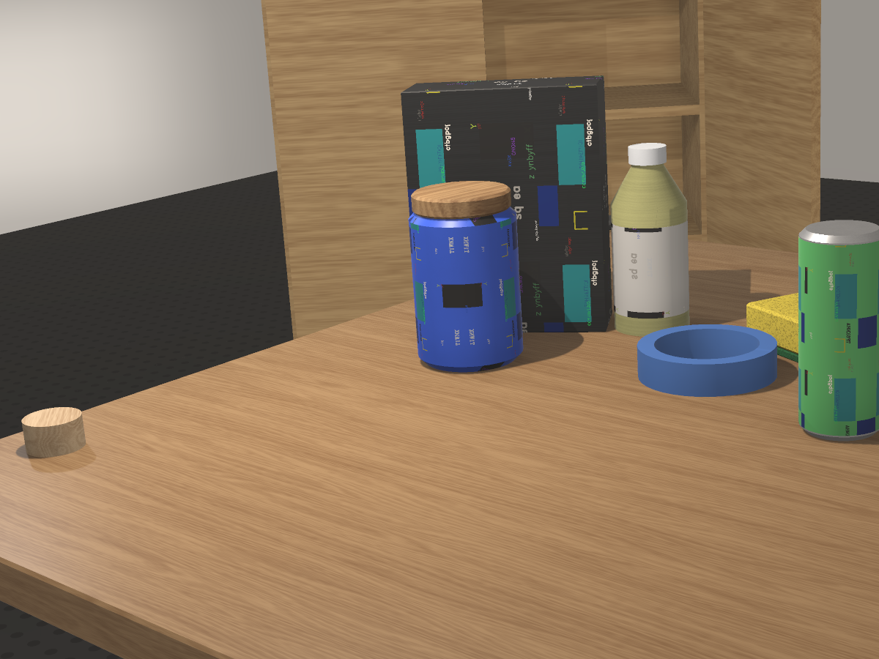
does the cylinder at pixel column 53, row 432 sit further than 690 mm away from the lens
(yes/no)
yes
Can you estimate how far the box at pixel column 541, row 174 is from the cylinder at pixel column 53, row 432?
432 mm
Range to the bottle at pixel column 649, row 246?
1196 mm
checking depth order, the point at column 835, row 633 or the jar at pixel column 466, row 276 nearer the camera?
the point at column 835, row 633
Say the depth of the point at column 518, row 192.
1217 mm
